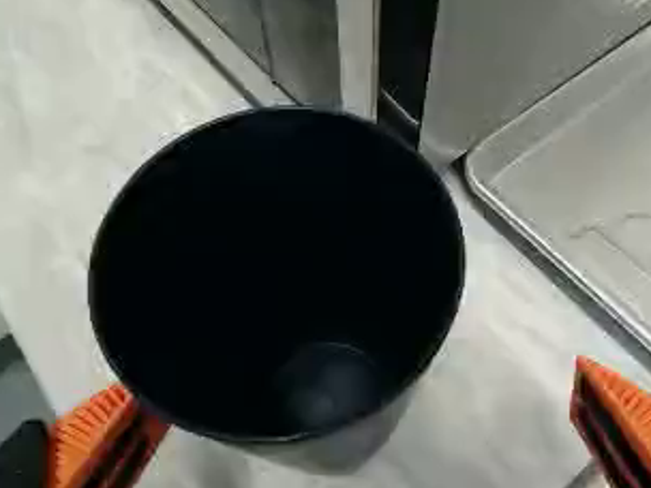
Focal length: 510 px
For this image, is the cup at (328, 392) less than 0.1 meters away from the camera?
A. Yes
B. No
B
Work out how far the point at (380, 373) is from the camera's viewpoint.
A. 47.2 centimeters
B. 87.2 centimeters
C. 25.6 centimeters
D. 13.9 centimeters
C
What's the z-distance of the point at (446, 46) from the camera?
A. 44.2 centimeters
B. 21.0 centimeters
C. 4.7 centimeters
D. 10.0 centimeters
B
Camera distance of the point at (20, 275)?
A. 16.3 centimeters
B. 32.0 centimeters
B
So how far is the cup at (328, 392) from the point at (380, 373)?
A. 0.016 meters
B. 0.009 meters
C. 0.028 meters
C
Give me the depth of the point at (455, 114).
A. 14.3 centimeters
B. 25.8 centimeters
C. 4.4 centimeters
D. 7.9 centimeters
B
